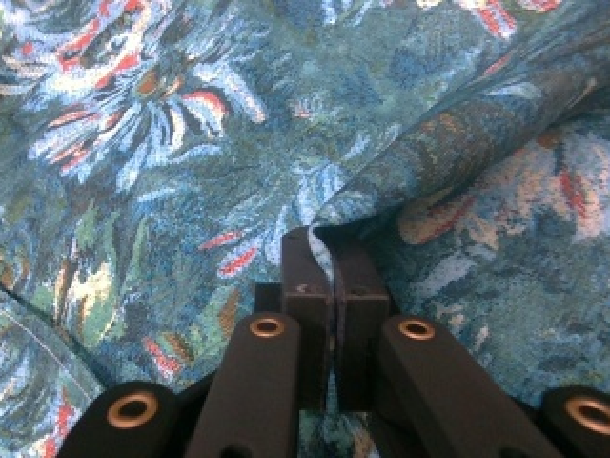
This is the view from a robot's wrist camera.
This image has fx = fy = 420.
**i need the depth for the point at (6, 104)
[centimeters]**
Close to 19.0 centimeters.

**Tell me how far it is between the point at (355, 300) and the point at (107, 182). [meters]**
My estimate is 0.123 meters.

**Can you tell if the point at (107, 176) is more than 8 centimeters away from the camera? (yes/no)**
yes

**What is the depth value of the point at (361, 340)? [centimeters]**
About 7.7 centimeters.

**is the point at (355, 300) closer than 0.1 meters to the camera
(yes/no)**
yes

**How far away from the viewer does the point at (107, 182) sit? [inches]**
About 6.2 inches from the camera.

